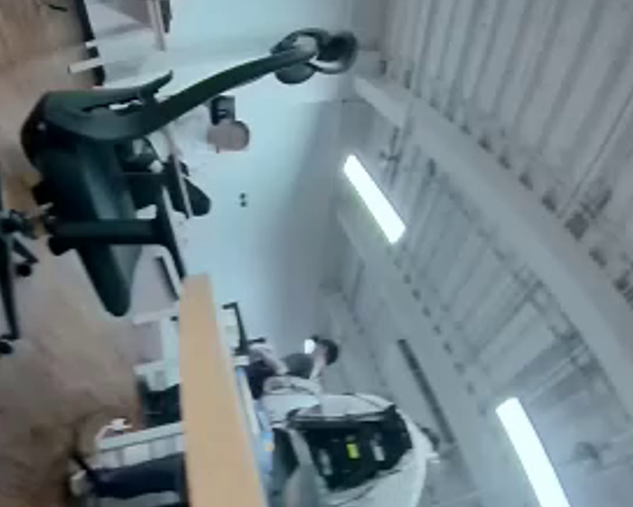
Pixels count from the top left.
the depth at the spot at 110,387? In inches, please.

61.6 in

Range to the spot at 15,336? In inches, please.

32.2 in

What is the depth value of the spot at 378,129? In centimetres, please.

435.5 cm

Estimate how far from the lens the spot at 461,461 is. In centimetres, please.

324.0 cm

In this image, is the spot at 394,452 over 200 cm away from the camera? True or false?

False

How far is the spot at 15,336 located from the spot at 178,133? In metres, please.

1.677 m

